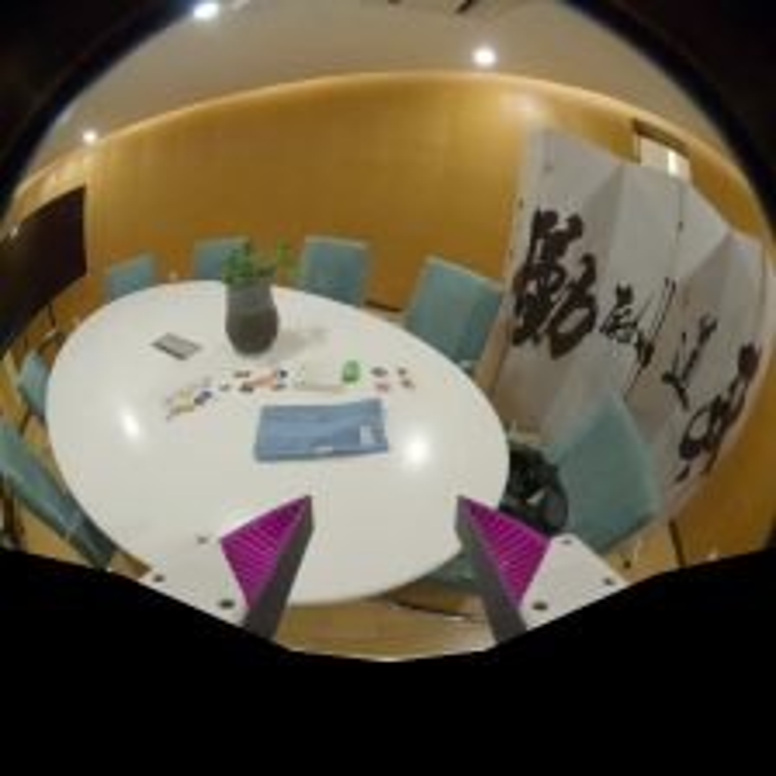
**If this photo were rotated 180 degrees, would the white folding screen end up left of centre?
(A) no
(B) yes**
B

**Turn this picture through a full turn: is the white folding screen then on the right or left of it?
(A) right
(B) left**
A

